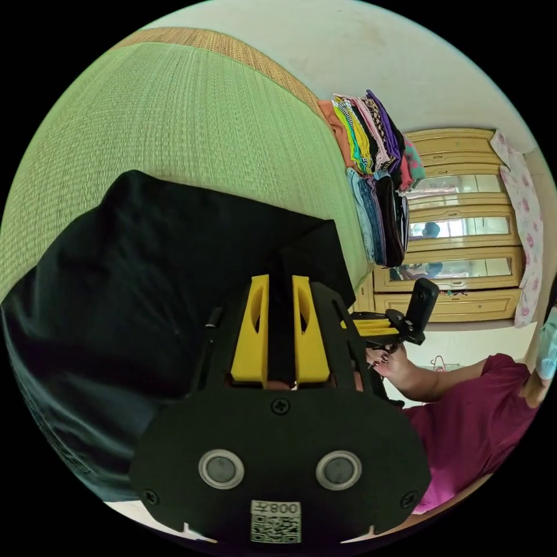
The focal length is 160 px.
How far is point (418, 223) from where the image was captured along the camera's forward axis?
1598 mm

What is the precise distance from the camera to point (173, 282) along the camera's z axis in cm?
19.1

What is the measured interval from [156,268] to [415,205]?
100.51 inches

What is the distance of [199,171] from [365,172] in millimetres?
1368

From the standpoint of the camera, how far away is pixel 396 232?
861mm

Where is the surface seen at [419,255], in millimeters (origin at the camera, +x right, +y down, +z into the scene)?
(1900, -399, 1715)

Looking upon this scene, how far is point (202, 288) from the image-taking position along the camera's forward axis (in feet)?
0.736

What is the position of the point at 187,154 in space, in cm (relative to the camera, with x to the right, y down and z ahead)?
(-16.4, -23.1, 20.6)

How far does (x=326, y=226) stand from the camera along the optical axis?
0.495 meters

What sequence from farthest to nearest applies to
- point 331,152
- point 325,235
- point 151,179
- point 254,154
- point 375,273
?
1. point 375,273
2. point 331,152
3. point 325,235
4. point 254,154
5. point 151,179

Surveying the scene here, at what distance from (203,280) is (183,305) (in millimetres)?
47

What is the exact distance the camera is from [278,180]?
1.230 feet

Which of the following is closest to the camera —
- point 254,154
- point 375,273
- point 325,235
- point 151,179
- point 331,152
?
point 151,179

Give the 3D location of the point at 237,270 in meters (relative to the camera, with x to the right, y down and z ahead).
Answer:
(-0.074, -0.024, 0.273)

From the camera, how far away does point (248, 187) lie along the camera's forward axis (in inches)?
12.00

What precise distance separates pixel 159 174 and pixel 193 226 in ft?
0.360

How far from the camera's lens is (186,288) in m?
0.206

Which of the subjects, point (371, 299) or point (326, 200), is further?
point (371, 299)

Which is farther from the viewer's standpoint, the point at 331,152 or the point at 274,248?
the point at 331,152

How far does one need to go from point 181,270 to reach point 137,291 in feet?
0.218

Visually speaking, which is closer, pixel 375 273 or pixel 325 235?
pixel 325 235

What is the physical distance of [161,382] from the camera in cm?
16.0

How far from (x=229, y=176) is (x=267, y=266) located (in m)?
0.198
